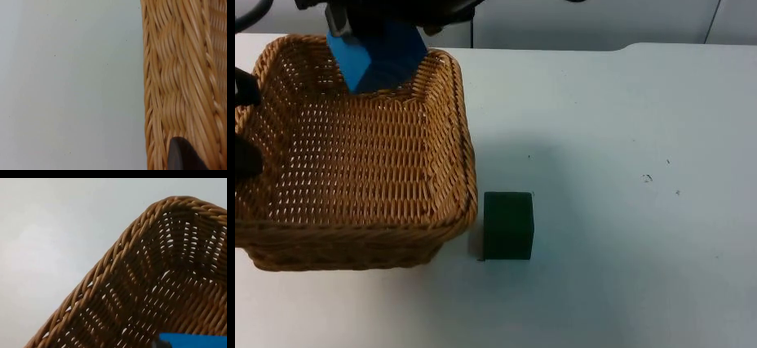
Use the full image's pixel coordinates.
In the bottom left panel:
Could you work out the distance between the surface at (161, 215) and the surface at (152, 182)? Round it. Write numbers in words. Nine inches
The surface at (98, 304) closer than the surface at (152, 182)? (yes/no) Yes
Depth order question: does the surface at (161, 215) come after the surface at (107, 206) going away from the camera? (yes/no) No
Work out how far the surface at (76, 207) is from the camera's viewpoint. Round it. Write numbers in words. Nineteen inches
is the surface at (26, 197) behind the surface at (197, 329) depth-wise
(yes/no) Yes
